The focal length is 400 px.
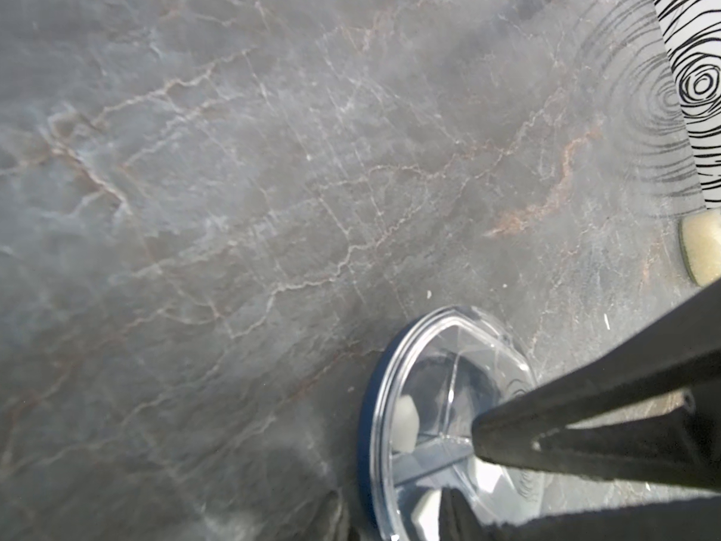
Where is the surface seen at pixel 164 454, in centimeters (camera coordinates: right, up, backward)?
(-3.9, -3.5, -8.4)

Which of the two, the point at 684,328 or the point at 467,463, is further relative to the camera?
the point at 467,463

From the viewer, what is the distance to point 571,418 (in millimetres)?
88

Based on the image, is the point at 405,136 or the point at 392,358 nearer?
the point at 392,358

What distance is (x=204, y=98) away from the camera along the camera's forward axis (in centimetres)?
10.4

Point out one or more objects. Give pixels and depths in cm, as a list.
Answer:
- round box [433, 404]: 11.7 cm

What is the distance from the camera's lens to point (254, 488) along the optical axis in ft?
0.303

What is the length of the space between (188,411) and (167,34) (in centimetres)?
8.3

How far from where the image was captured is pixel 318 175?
120 mm

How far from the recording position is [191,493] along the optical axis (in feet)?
0.280

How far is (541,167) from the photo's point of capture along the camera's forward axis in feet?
0.673

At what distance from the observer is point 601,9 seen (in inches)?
12.53

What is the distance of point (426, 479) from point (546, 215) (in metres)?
0.143

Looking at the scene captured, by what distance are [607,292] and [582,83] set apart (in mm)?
137

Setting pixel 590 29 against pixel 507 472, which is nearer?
pixel 507 472

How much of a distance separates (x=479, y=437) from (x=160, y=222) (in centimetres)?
8.8

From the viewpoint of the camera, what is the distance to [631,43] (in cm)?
35.8

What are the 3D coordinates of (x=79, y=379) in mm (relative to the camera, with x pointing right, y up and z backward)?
(-52, -19, -79)
